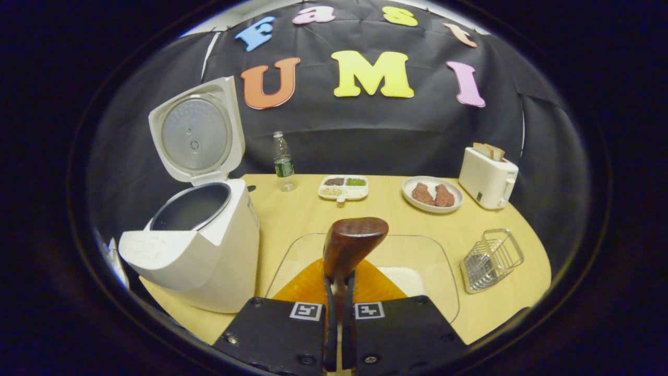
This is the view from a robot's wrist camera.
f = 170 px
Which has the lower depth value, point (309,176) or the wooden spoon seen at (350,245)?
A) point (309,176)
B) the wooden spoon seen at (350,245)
B

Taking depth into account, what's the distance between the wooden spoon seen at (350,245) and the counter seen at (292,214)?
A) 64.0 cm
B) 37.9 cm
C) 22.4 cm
B

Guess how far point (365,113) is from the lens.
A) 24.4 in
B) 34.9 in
A

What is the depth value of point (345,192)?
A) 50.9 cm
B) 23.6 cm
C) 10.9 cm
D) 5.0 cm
A

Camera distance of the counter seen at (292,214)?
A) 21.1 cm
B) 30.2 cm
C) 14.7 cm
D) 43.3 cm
D

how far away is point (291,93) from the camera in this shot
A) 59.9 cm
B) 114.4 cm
A

